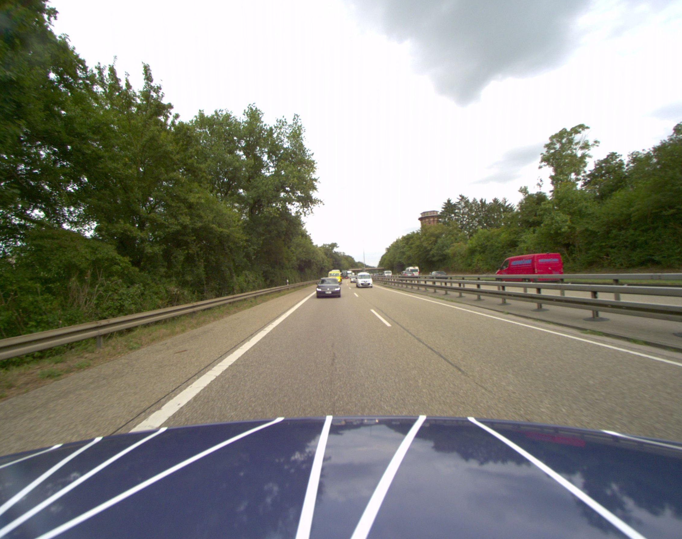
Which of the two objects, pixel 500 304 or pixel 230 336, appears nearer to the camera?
pixel 230 336

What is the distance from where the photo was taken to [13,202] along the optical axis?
242 inches

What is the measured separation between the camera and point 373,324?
361 inches

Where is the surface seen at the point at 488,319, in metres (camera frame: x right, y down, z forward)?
(4.98, 1.71, 9.59)

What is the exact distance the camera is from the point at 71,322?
8132 millimetres

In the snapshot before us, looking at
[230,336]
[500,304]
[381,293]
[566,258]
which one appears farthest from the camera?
[381,293]

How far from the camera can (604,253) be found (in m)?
25.8

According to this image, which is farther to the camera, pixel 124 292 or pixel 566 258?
pixel 566 258

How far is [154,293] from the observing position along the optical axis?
12236 mm

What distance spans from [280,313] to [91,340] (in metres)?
7.48

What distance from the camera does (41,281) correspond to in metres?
8.76

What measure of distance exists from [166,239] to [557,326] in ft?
53.2

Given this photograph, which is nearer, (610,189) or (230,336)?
(230,336)

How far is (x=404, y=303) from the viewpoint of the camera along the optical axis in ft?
48.7

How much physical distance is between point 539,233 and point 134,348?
40.1 meters

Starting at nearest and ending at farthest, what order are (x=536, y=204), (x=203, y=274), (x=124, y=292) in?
(x=124, y=292) < (x=203, y=274) < (x=536, y=204)

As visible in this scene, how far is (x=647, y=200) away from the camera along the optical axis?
20.6 m

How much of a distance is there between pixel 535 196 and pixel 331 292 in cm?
3382

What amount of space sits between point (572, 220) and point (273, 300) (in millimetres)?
29700

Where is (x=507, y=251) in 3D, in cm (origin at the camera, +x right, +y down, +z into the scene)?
(2314, -240, 3983)

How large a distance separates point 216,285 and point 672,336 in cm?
2073

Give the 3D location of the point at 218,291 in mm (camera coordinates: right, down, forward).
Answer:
(-9062, 1671, 19878)

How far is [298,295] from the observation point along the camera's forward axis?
2370cm
